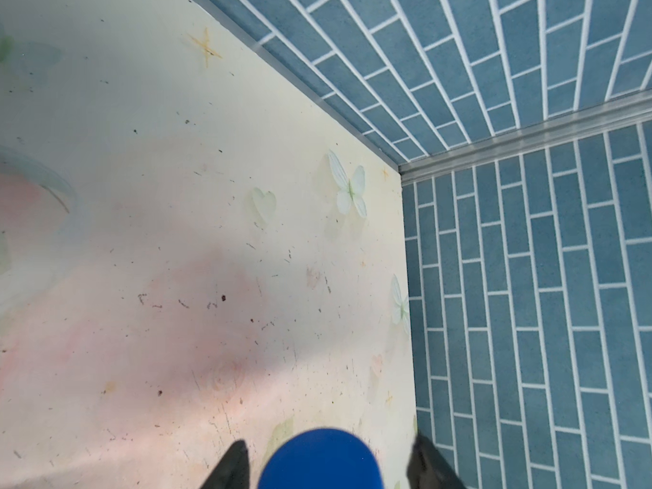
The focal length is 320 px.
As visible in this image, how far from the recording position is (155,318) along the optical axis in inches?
8.91

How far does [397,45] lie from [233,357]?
376mm

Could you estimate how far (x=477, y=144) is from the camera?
639mm

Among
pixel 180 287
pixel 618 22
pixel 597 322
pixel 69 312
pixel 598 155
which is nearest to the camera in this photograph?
pixel 69 312

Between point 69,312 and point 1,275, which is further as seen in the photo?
point 69,312

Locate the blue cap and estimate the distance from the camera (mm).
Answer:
(321,479), 71 mm

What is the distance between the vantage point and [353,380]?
0.425 metres

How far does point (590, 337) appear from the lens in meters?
0.515

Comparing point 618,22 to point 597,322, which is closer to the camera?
point 618,22

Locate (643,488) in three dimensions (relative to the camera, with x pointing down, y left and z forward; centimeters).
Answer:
(33.7, -47.2, 45.0)

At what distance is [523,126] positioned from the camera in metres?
0.592

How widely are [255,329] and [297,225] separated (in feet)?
0.405

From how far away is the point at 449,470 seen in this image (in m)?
0.071

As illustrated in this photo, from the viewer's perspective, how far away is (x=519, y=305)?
1.901 ft

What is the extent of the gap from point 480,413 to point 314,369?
1.367ft

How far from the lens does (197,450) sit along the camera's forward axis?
0.771 ft

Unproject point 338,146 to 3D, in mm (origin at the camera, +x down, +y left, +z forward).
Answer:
(-130, -17, 474)

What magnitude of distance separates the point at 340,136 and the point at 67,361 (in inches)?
15.83
